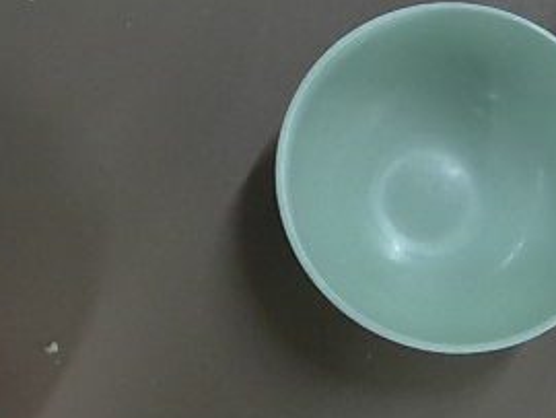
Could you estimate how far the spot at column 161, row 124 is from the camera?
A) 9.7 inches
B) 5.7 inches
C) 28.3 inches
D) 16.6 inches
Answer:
D
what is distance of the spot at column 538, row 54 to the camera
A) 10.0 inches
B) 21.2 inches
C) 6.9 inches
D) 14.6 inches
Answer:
D
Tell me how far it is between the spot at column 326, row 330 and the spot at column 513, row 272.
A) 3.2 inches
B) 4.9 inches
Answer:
A
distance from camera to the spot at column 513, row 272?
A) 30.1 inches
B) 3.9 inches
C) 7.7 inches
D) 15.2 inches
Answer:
D
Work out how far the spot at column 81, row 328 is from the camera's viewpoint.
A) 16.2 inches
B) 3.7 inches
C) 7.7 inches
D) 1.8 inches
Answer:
A
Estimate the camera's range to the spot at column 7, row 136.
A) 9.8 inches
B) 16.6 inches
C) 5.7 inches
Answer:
B
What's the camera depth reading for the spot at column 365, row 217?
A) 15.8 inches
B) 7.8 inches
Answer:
A
